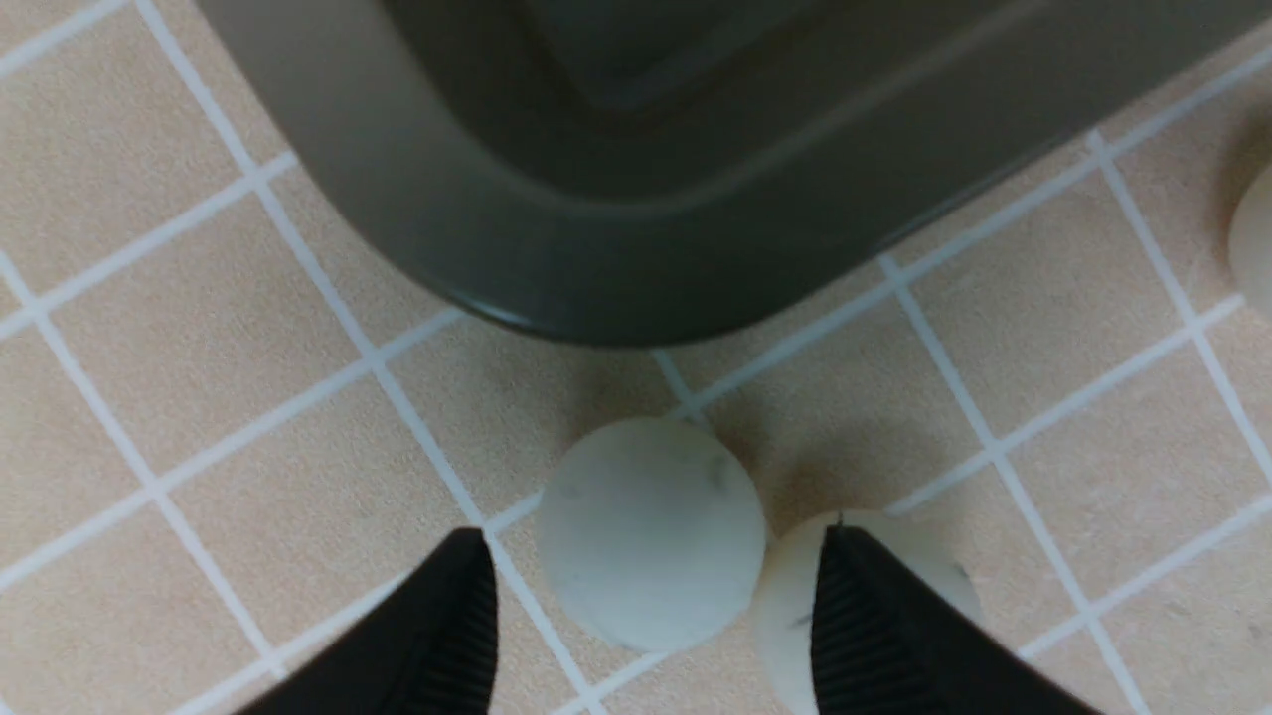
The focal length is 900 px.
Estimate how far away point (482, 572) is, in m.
0.103
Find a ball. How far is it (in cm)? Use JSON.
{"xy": [651, 517], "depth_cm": 14.4}
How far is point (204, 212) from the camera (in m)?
0.169
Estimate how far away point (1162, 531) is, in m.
0.185
